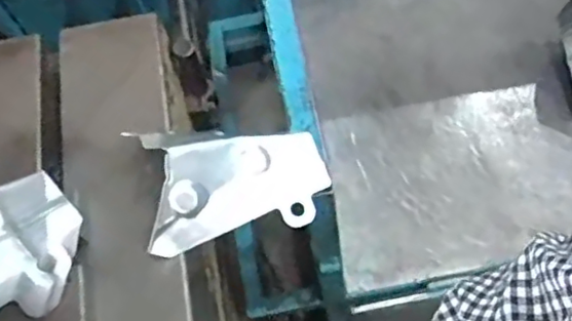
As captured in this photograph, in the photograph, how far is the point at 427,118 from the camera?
1193mm

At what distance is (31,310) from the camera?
0.591m

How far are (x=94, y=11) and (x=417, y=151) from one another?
112.2 centimetres

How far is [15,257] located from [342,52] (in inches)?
33.28

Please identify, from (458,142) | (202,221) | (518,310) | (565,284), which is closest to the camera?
(565,284)

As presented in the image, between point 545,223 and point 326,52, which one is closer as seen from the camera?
point 545,223

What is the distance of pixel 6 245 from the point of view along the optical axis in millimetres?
580

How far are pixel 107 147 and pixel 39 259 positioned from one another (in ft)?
0.521

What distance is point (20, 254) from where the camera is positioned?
0.580 meters

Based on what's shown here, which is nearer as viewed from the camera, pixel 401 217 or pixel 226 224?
pixel 226 224

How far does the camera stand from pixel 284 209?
2.276ft

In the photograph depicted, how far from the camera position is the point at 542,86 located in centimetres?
121.5

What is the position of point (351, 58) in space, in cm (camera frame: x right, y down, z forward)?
(13.3, -20.4, 128.4)

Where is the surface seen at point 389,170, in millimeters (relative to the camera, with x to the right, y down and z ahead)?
(191, 19, 1163)

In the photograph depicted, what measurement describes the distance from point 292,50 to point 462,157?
0.482 meters

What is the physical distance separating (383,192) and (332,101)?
21.1cm

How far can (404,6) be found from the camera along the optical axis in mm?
1376

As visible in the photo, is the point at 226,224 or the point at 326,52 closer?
the point at 226,224

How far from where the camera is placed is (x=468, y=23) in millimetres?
1341

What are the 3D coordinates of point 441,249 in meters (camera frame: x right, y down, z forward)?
(0.264, 0.152, 1.065)

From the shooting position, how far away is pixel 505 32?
1.321 metres

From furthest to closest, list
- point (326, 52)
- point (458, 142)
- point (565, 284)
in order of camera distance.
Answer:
point (326, 52) > point (458, 142) > point (565, 284)

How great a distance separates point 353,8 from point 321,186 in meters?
0.761
